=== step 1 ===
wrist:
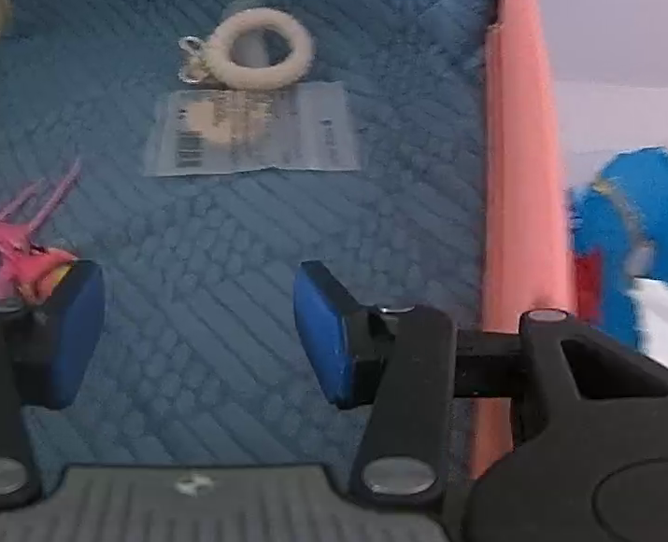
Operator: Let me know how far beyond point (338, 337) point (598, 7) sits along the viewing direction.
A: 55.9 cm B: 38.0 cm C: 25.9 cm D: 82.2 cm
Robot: C
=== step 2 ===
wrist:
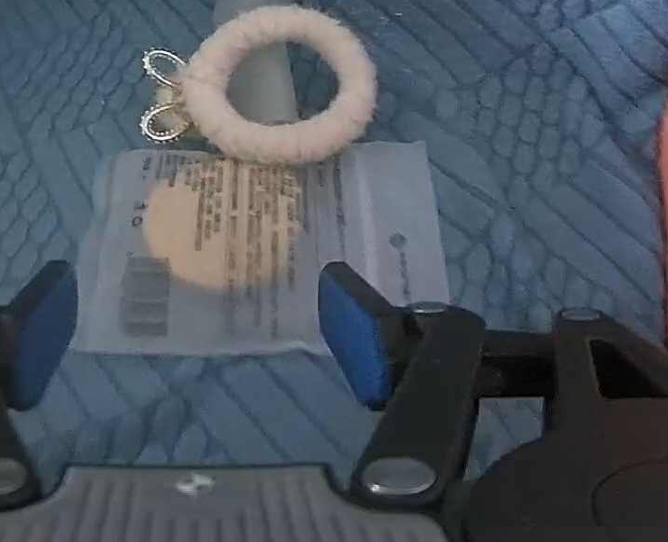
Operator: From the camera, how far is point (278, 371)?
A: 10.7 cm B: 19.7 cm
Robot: B
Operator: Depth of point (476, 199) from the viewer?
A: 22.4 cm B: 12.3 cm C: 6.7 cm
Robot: A
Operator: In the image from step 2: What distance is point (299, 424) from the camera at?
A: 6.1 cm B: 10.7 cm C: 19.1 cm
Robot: C
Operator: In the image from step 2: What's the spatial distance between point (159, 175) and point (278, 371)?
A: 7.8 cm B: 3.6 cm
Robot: A
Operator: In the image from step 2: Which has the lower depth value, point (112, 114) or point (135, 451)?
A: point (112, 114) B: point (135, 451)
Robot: B
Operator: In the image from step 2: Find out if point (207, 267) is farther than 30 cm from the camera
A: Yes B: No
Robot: B
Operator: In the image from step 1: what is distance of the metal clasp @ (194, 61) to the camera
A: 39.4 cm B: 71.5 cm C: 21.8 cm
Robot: A
